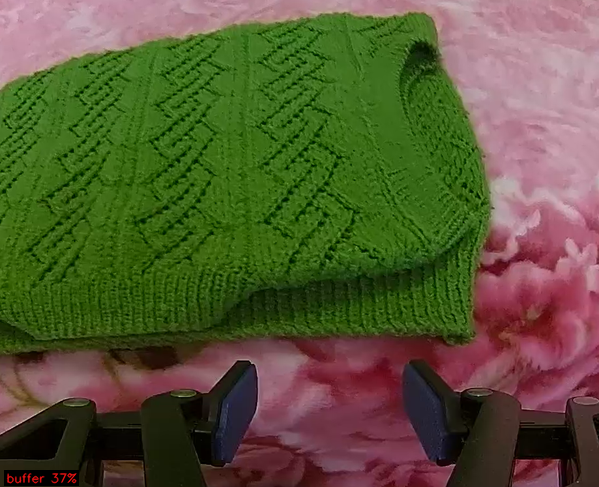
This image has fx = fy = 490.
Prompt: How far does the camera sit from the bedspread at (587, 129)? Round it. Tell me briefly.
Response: 0.28 m, roughly.

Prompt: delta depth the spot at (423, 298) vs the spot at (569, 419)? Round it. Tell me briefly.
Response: About 0.13 m.

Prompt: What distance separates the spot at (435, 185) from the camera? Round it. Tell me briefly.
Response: 0.23 m, roughly.

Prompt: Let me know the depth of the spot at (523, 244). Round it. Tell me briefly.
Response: It's roughly 0.23 m from the lens.

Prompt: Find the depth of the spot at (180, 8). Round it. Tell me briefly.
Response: Looks like 0.50 m.

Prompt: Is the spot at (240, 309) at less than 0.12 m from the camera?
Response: No.

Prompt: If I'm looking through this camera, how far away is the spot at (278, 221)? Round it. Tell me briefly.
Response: It's 0.22 m away.

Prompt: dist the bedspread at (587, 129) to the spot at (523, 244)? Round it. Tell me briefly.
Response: Somewhere around 0.12 m.

